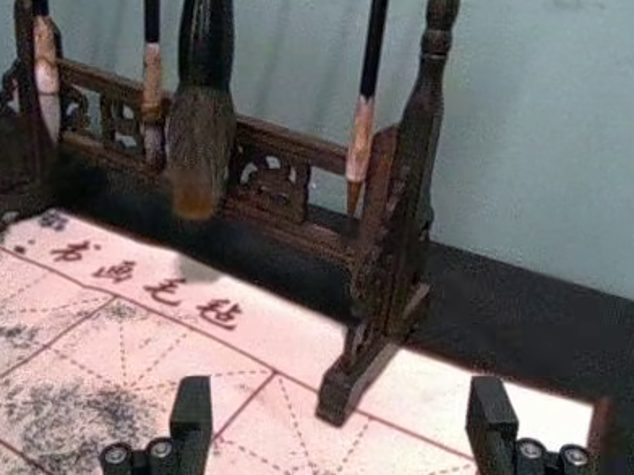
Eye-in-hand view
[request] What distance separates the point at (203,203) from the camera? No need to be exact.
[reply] 32 centimetres.
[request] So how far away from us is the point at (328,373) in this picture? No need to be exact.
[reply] 29 centimetres.
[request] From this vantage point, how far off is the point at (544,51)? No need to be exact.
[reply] 35 centimetres.
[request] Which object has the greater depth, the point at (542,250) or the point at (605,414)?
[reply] The point at (542,250).
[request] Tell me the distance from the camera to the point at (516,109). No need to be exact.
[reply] 37 centimetres.
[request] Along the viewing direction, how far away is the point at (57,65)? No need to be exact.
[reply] 36 centimetres.
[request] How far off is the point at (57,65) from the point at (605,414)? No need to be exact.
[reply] 34 centimetres.
